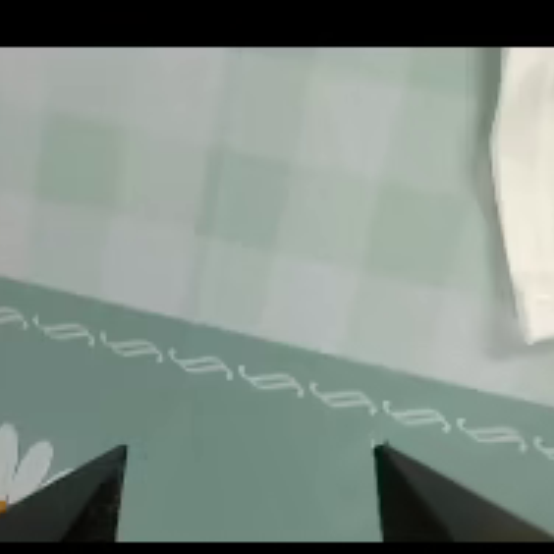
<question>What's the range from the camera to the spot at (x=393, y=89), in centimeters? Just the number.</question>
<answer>30.3</answer>
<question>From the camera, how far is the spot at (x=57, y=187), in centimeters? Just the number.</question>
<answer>32.4</answer>
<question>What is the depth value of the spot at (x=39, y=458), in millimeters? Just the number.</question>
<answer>339</answer>
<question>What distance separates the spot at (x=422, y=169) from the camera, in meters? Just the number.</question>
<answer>0.306</answer>
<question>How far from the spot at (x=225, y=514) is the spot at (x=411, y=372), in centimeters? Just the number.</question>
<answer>11.7</answer>
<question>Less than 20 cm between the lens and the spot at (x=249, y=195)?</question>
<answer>No.</answer>
